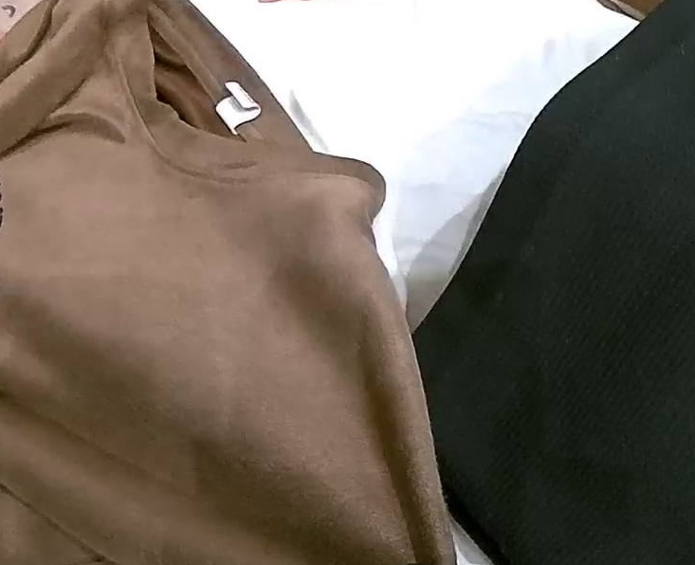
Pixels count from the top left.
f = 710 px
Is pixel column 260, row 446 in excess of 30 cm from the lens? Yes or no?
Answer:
no
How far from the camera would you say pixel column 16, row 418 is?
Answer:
approx. 23.1 cm
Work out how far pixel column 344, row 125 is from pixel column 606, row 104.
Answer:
approx. 16.1 cm
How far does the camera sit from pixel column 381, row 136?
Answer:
approx. 34.8 cm
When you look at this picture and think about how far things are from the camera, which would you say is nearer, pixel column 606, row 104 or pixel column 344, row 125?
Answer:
pixel column 606, row 104
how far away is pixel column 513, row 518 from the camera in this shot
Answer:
approx. 20.9 cm
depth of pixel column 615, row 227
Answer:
approx. 20.6 cm
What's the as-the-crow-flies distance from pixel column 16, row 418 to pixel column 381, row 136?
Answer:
approx. 21.4 cm
